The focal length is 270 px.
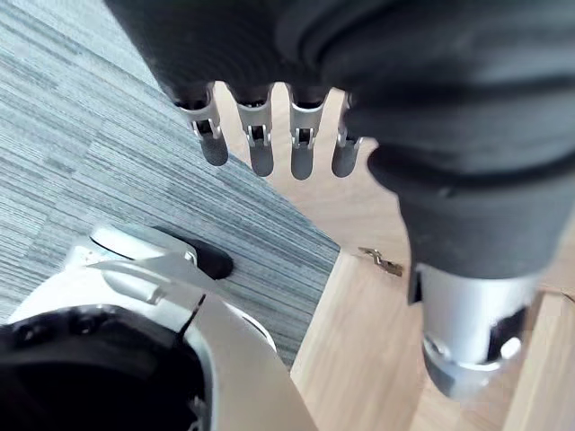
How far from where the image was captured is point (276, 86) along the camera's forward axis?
293 mm

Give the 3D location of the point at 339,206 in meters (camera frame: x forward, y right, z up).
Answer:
(0.459, 0.075, 0.029)

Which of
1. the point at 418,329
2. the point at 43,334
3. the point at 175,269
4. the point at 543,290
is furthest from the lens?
the point at 418,329

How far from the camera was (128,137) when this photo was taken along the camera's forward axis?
0.54 meters

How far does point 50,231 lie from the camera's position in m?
0.50

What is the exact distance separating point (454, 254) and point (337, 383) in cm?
69.0

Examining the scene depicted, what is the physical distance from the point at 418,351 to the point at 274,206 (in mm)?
530

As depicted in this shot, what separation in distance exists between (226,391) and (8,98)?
2.201 feet

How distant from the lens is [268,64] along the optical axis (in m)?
0.06

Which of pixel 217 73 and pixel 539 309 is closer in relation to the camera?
pixel 217 73

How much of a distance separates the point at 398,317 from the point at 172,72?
2.415 ft

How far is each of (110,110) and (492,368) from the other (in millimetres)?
667

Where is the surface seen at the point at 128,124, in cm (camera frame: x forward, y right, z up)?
(54.1, -32.9, 19.8)

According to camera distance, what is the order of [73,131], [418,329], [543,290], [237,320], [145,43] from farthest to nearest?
[418,329] > [73,131] > [543,290] > [237,320] > [145,43]

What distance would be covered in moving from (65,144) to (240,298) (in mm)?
453

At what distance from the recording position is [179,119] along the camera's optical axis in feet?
1.89

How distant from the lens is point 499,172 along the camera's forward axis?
4.0cm

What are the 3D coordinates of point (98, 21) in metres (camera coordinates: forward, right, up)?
(0.523, -0.380, 0.391)

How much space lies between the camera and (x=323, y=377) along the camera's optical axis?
0.62 metres

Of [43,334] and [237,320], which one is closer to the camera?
[43,334]

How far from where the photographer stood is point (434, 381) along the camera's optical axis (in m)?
0.07

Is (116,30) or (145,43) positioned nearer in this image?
(145,43)

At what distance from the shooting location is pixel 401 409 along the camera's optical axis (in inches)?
27.24
